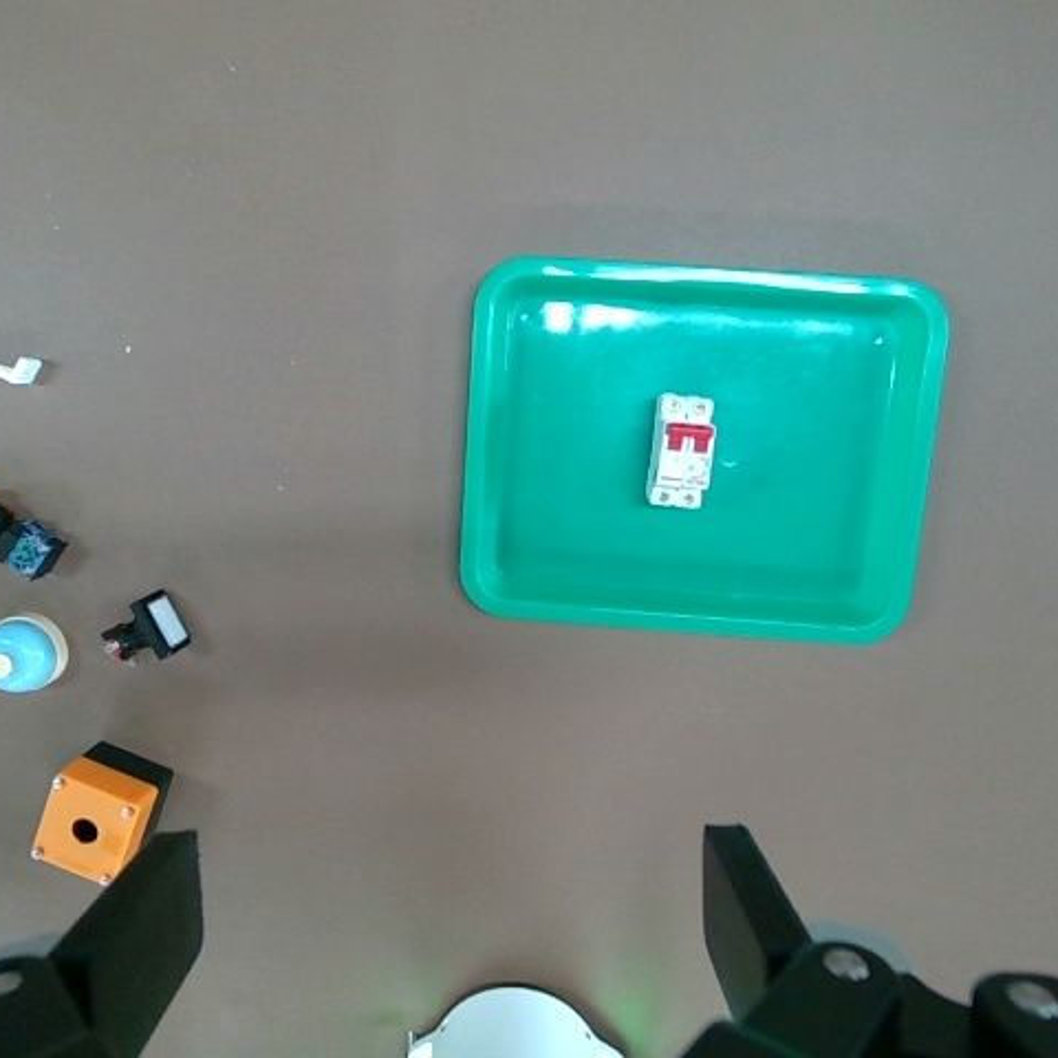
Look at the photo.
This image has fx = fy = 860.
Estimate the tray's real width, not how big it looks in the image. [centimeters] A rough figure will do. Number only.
33

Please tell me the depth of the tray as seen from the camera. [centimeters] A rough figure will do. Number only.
62

